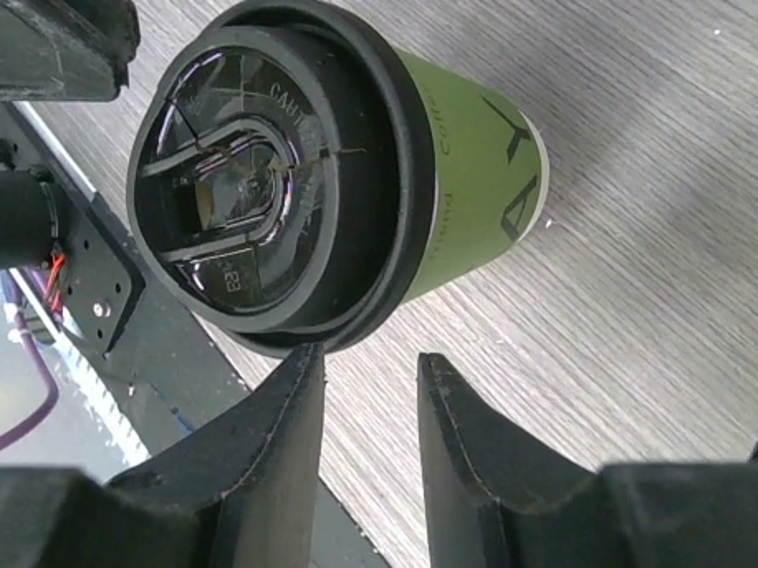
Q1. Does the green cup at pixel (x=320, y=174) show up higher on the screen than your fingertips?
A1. Yes.

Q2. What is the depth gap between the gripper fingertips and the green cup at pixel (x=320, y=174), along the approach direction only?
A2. 0.024 meters from the fingertips.

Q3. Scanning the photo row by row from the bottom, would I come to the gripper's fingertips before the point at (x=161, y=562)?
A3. No.

